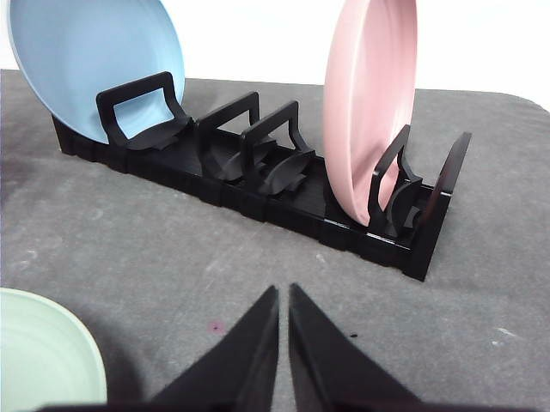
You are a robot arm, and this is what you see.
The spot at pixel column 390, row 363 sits 237 millimetres from the camera.
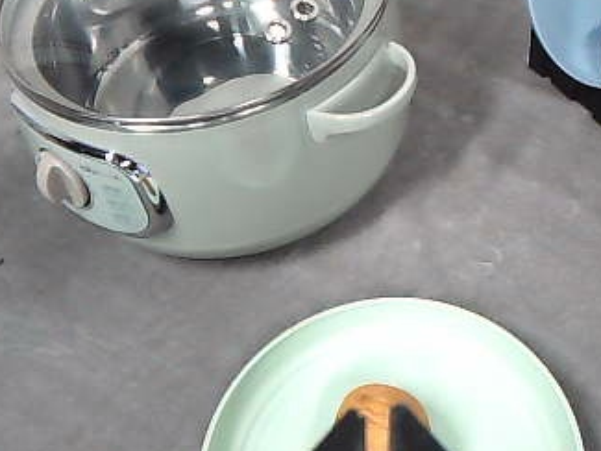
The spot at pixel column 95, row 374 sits 521 millimetres from the camera.
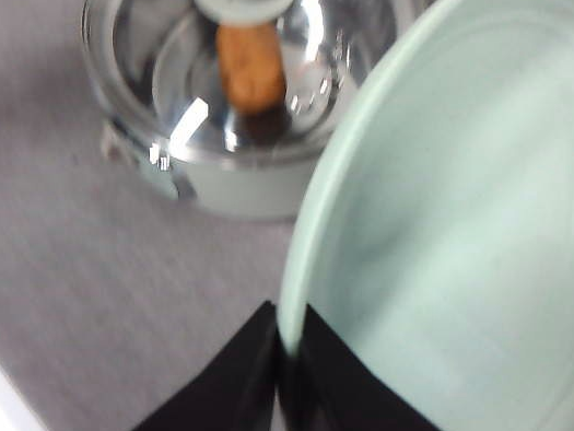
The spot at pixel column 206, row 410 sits 76 millimetres from the camera.
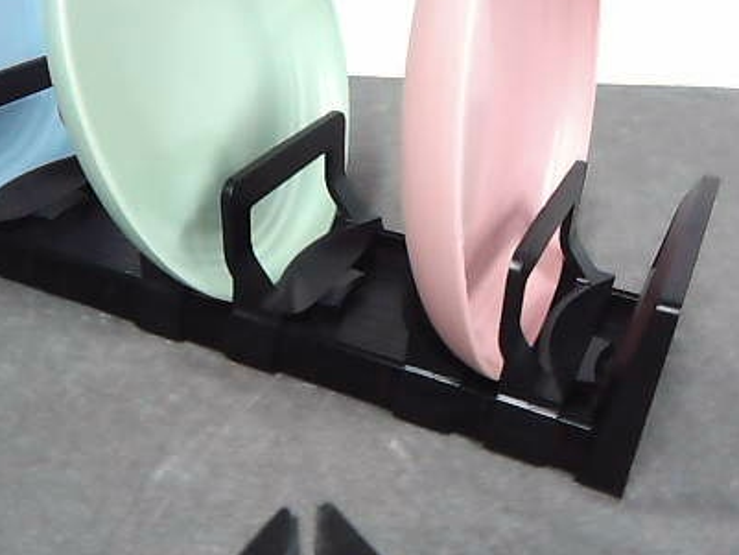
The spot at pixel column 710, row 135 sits 632 millimetres from the camera.
